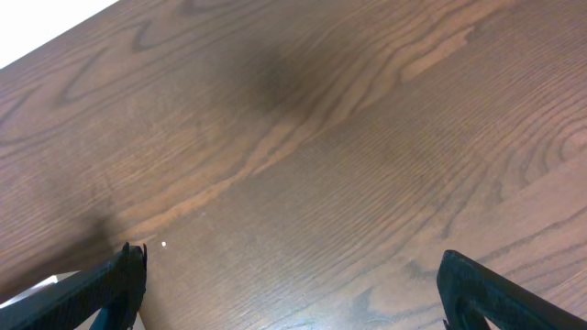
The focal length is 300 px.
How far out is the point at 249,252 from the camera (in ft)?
1.149

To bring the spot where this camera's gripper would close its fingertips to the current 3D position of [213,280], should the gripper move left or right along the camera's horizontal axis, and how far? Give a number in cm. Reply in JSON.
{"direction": "left", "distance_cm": 9.1}

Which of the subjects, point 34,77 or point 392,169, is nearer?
point 392,169

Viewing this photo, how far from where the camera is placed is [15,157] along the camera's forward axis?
0.410 metres

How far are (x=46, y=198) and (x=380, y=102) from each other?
0.455 m

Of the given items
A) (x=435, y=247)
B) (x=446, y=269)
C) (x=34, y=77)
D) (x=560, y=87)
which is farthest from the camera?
(x=34, y=77)

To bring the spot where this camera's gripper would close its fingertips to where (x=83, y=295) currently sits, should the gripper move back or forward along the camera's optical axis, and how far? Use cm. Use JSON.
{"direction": "back", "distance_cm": 2.5}

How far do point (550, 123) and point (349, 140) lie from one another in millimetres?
237

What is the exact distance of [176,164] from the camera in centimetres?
38.3

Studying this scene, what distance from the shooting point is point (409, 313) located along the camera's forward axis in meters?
0.320

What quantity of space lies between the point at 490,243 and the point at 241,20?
1.393 feet

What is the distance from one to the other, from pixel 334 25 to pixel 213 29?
0.564 feet

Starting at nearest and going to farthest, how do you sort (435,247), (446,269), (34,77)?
(446,269) < (435,247) < (34,77)

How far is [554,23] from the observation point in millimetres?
376

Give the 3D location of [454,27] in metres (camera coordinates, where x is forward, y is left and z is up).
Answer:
(0.389, -0.216, 0.179)

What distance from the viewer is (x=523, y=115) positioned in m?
0.355

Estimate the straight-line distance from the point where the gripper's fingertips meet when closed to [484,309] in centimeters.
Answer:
5.3

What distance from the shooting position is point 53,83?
0.431 metres

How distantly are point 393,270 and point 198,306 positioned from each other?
0.743ft

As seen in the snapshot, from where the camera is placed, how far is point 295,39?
40.8 cm

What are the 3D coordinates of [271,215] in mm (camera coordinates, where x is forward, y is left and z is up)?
(357, 23, -62)

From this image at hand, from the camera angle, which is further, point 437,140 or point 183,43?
point 183,43

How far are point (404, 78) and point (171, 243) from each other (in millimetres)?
357

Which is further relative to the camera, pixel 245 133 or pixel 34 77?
pixel 34 77

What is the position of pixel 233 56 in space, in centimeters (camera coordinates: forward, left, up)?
(41.2, 8.0, 14.9)

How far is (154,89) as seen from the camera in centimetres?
41.2

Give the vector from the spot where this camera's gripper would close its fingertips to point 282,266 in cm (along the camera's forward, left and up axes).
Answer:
(24.8, 1.0, -8.4)
